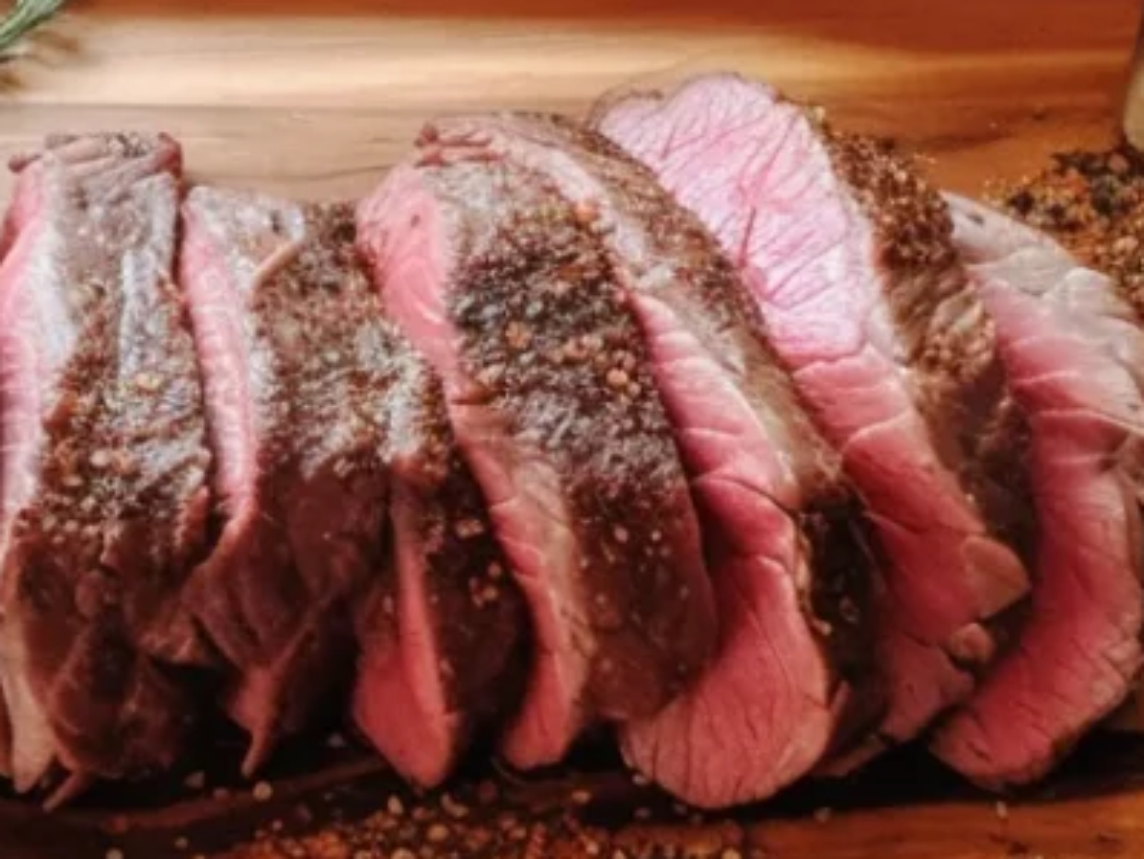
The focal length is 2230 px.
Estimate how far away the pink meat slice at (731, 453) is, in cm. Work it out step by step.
Endpoints: (554, 116), (779, 794)
Actual size ~ 12.6 cm
Size in the image = sqrt((779 - 554)**2 + (794 - 116)**2) = 714 px
Distance = focal length * actual size / size in the image = 2230 * 12.6 / 714 = 39.4 cm
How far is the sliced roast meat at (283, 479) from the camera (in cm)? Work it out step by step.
Endpoints: (235, 190), (257, 771)
Actual size ~ 10.0 cm
Size in the image = sqrt((257 - 235)**2 + (771 - 190)**2) = 581 px
Distance = focal length * actual size / size in the image = 2230 * 10.0 / 581 = 38.4 cm
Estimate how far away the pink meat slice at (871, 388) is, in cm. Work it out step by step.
Endpoints: (678, 82), (963, 698)
Actual size ~ 12.2 cm
Size in the image = sqrt((963 - 678)**2 + (698 - 82)**2) = 679 px
Distance = focal length * actual size / size in the image = 2230 * 12.2 / 679 = 40.1 cm
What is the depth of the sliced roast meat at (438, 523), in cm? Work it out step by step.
Endpoints: (424, 361), (395, 771)
Actual size ~ 7.1 cm
Size in the image = sqrt((424 - 395)**2 + (771 - 361)**2) = 411 px
Distance = focal length * actual size / size in the image = 2230 * 7.1 / 411 = 38.5 cm
